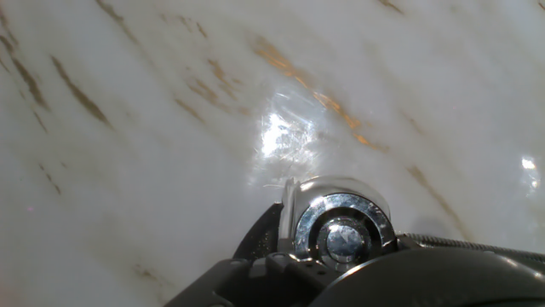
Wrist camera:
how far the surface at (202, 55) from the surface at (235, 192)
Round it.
approx. 11 cm
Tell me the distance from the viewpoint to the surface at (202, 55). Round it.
approx. 30 cm
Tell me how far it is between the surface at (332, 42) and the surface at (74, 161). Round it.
approx. 22 cm
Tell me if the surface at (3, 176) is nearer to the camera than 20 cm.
no
